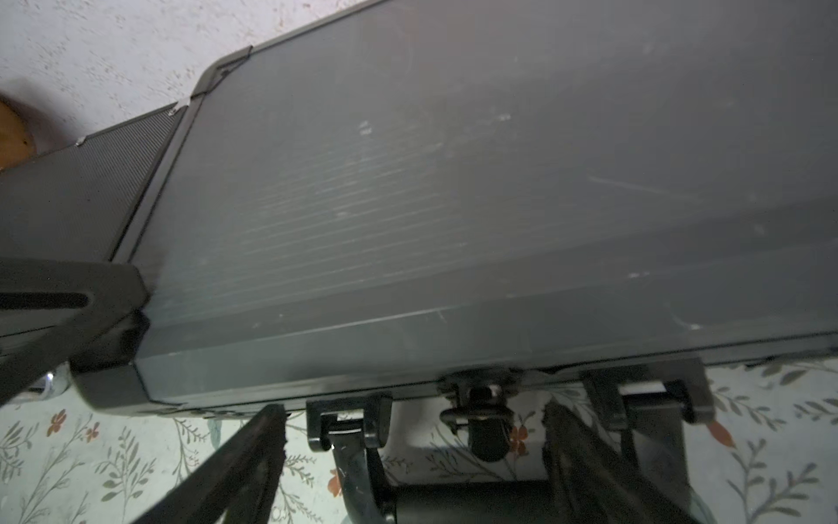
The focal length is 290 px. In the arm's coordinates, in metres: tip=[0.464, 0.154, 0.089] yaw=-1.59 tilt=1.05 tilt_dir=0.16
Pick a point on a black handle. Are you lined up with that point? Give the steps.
Black handle: pixel (453, 503)
Going straight down, the gripper lands at: (455, 436)
Gap right in the image ≈ 0.000 m
Gap up in the image ≈ -0.024 m
Image right, in the arm's axes = (cos(yaw), sin(yaw)) = (cos(-1.59), sin(-1.59)) = (-0.019, -1.000)
Image up, in the arm's axes = (-sin(yaw), cos(yaw)) = (1.000, -0.019)
Move = gap right × image right + gap up × image up = 0.000 × (-0.019, -1.000) + (-0.024) × (1.000, -0.019) = (-0.024, 0.000) m
Target = tip + move = (0.464, 0.154) + (-0.024, 0.000) = (0.440, 0.154) m
Length of the move = √((-0.024)² + 0.000²) = 0.024 m
Lined up (within 0.02 m)? 0.024 ≥ 0.02, so no
